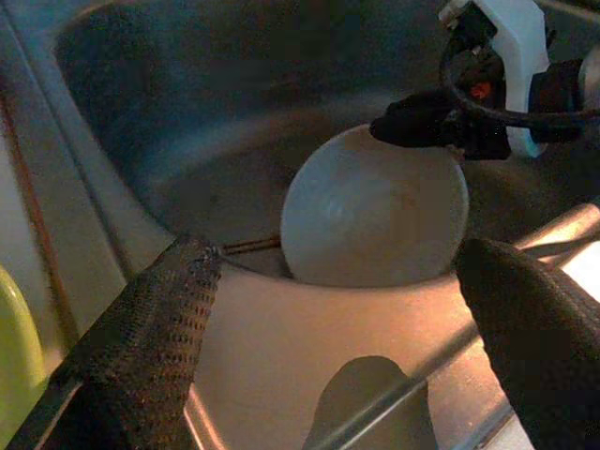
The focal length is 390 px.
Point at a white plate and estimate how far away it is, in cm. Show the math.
Location: (374, 205)
Opposite edges: (283, 206), (468, 206)
Size in the image = 468 - 283 = 185 px
Real size ≈ 15.7 cm
Depth = focal length × real size / size in the image = 390 × 15.7 / 185 = 33.1 cm
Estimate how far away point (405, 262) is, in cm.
28.9
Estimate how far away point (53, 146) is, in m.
0.188
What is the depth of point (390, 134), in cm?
29.9
